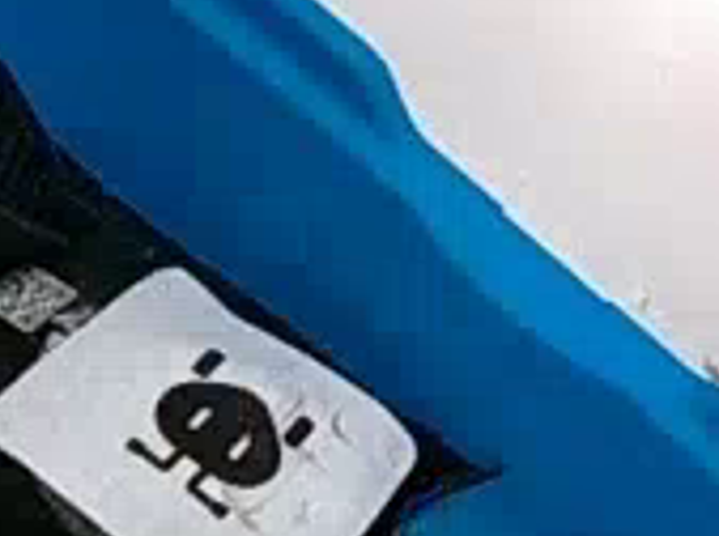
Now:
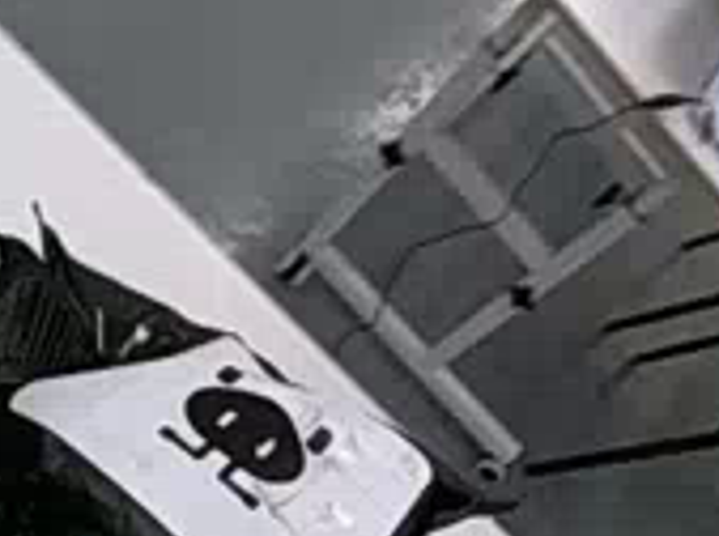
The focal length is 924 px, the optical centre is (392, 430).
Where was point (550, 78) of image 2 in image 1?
out of view
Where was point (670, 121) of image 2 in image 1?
out of view
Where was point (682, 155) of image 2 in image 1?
out of view
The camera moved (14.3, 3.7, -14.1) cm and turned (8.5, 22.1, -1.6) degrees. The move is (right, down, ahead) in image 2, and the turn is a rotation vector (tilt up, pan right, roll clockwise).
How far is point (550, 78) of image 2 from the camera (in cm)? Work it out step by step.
Match in image 1: out of view, so can't triangulate
Depth ≈ 219.6 cm
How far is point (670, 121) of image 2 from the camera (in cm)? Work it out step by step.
Match in image 1: out of view, so can't triangulate
Depth ≈ 96.3 cm
